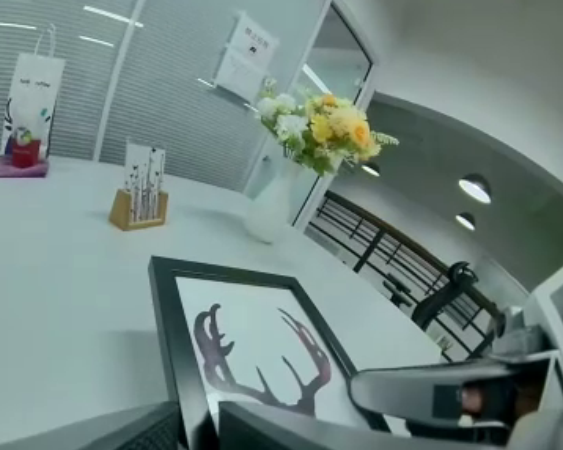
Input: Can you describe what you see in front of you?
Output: A white table holds a black-framed picture of antlers, a small card in a wooden stand, a white vase of yellow and white flowers, and a white bag near a small red container, with a glass partition and a railing in the background.
Input: Could you estimate how far the paper bag at (32, 96) is from the camera, in mm?
Output: ~339 mm
Input: Quick one: depth of the surface at (332, 307), in mm?
Output: ~438 mm
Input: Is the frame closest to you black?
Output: Yes, it's black.
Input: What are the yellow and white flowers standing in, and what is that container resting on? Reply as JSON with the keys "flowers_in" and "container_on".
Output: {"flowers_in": "white vase", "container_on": "white table"}
Input: I need to know if the surface at (134, 263) is closer than 400 mm to the camera. Reply YES or NO.
Output: YES
